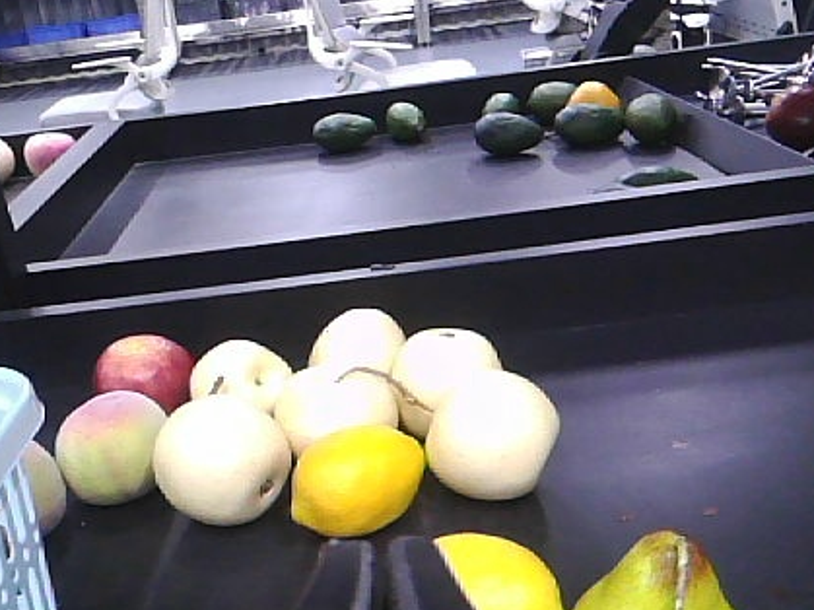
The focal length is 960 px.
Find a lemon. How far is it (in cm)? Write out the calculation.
Position in the image: (358, 474)
Edges: (292, 481), (420, 481)
Size in the image = 420 - 292 = 128 px
Physical size: about 7.9 cm
Depth = focal length * physical size / size in the image = 960 * 7.9 / 128 = 59.2 cm
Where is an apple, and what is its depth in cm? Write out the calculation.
Position in the image: (218, 451)
Edges: (164, 427), (278, 493)
Size in the image = sqrt((278 - 164)^2 + (493 - 427)^2) = 132 px
Physical size: about 8.4 cm
Depth = focal length * physical size / size in the image = 960 * 8.4 / 132 = 61.1 cm
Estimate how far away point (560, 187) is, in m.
1.215
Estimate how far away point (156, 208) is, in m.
1.338
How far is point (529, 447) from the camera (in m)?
0.580
